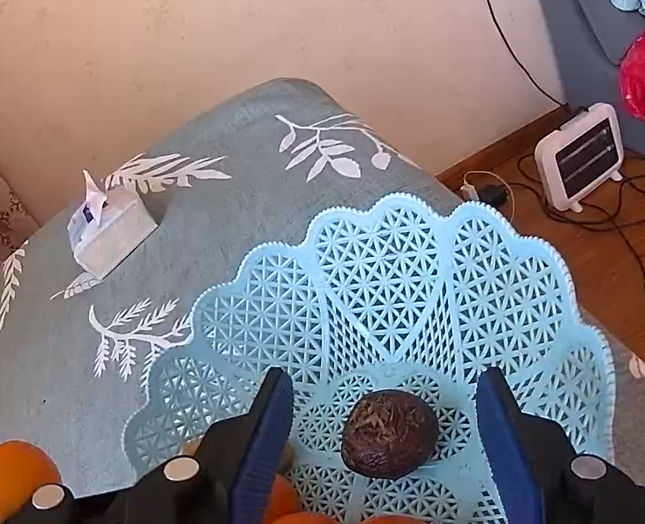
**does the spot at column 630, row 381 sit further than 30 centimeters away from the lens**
Nope

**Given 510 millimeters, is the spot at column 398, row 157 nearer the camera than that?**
Yep

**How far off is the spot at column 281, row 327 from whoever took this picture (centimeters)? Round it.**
Approximately 25 centimeters

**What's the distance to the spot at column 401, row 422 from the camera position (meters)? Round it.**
Approximately 0.17 meters

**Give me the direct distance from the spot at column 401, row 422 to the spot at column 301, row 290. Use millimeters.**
Approximately 98 millimeters

